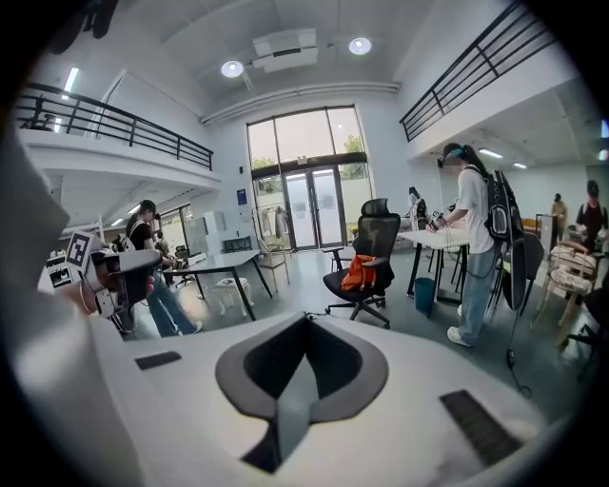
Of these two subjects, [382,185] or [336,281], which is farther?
[382,185]

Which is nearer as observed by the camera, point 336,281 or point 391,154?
point 336,281

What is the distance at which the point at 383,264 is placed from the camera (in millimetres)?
929

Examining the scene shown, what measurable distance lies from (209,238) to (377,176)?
499.5 cm

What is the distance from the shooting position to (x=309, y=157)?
3.743m

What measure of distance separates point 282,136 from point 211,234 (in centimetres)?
358.5

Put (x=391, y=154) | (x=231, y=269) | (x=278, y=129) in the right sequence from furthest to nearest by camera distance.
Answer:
(x=278, y=129)
(x=391, y=154)
(x=231, y=269)

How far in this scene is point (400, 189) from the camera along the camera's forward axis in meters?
3.410

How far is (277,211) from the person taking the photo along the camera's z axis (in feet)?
12.043

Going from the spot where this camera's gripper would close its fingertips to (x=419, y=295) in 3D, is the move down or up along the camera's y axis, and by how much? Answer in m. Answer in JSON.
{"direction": "down", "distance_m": 0.487}

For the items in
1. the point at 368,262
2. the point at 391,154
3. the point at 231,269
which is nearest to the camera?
the point at 368,262

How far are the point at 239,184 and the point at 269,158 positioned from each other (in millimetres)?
1188

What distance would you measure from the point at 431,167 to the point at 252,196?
17.629ft

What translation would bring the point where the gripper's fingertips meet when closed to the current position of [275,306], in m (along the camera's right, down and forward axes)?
(-0.378, 0.784, 1.602)

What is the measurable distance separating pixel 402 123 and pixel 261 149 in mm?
4266

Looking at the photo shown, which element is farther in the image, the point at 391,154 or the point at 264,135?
the point at 264,135

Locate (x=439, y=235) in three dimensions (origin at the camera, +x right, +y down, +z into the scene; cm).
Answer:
(126.6, -5.1, 108.0)

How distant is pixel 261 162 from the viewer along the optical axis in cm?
395.0

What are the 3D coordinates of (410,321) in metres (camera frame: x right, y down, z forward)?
(0.988, 0.760, 1.079)

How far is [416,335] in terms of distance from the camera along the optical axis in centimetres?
90.8

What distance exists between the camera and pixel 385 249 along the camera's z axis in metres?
1.172

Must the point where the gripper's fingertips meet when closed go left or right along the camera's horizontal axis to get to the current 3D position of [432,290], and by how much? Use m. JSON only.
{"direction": "right", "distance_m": 1.180}

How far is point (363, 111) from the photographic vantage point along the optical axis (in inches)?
123.39

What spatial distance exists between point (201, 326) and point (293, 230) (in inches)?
131.71

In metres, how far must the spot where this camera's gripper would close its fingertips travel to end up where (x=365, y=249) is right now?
1.426

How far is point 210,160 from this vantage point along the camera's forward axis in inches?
145.75

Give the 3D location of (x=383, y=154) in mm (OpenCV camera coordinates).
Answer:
(2126, -2353, 3301)
